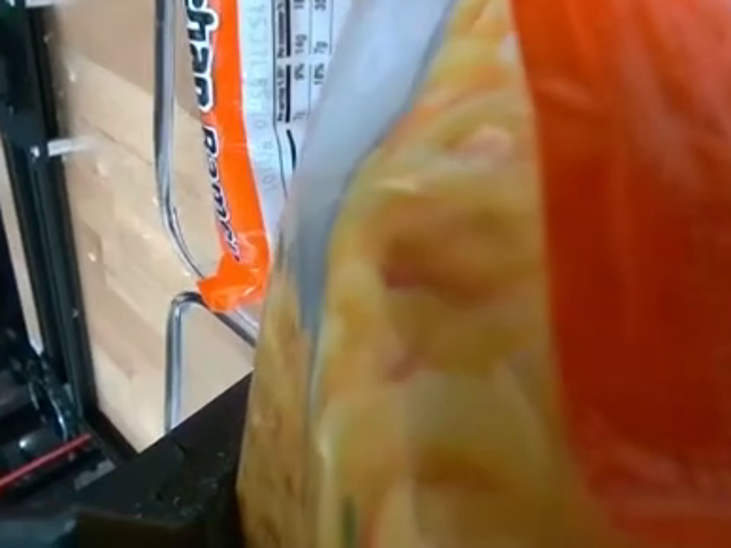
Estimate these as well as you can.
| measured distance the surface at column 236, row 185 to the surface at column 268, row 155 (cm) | 1 |
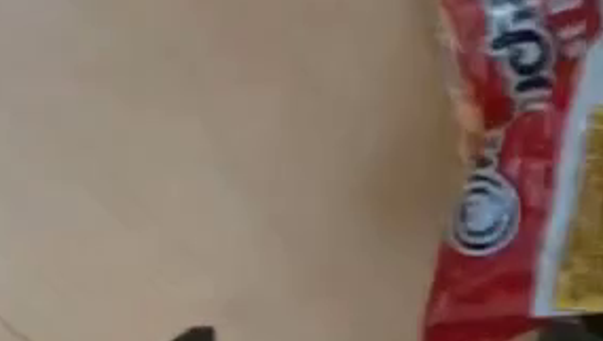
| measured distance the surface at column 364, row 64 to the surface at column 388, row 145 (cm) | 2 |
